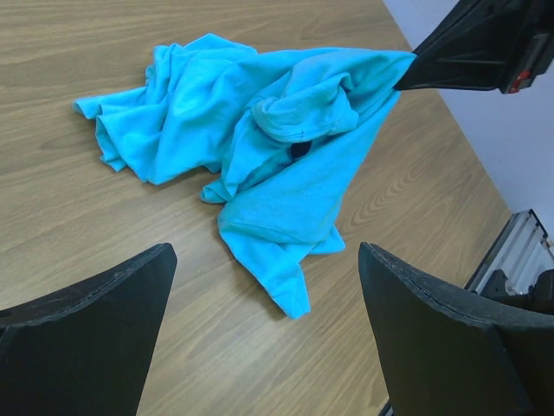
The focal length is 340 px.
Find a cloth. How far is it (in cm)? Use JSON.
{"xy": [220, 106], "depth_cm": 32.3}
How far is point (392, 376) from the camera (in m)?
0.110
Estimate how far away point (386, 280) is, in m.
0.114
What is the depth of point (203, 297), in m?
0.310
